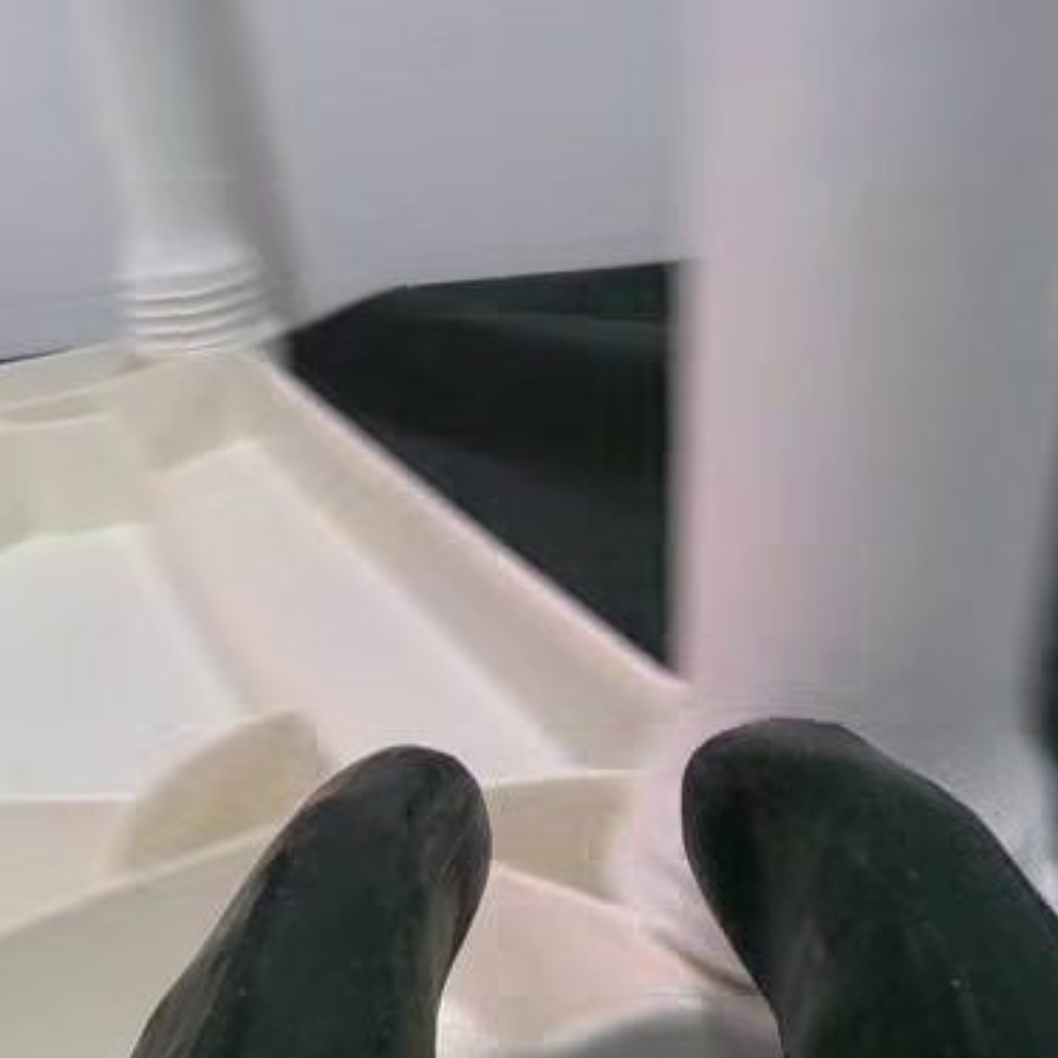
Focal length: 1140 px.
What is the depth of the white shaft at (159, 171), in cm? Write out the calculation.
Actual span ≈ 3.9 cm
Endpoints: (113, 179), (228, 161)
Span in the image = √((228 - 113)² + (179 - 161)²) = 116 px
Distance from the camera = focal length × actual span / span in the image = 1140 × 3.9 / 116 = 38.3 cm
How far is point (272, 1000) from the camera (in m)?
0.063
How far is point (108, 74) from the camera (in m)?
0.362
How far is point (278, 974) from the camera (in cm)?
6.5
